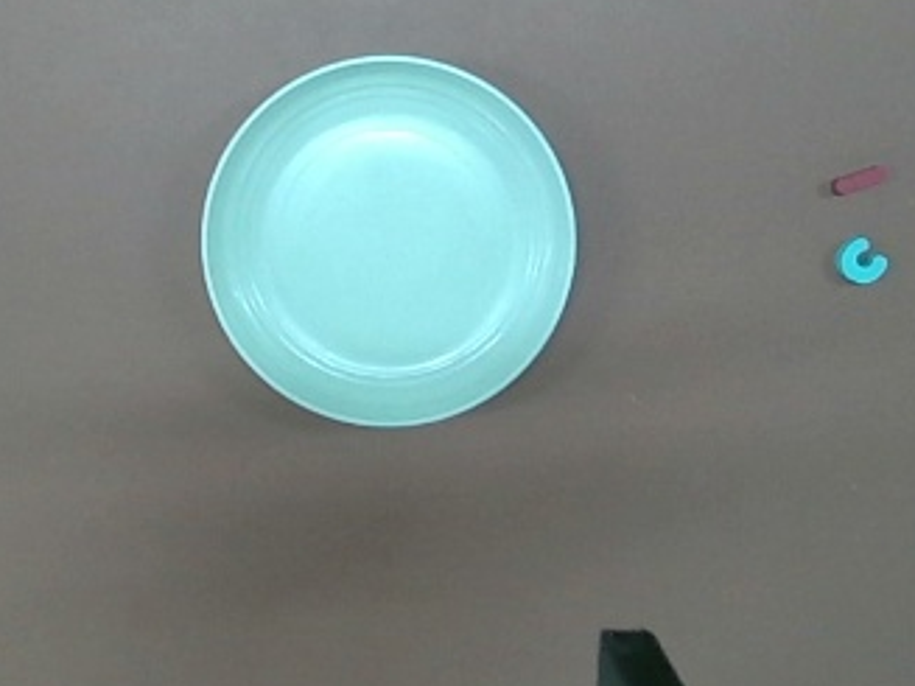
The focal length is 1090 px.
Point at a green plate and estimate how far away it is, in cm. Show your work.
Location: (387, 205)
Opposite edges: (202, 240), (575, 240)
Span in pixels = 575 - 202 = 373 px
Actual span ≈ 19.7 cm
Depth = focal length × actual span / span in pixels = 1090 × 19.7 / 373 = 57.6 cm
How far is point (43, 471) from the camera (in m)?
0.617
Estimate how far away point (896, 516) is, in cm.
60.4
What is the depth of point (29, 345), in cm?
61.1
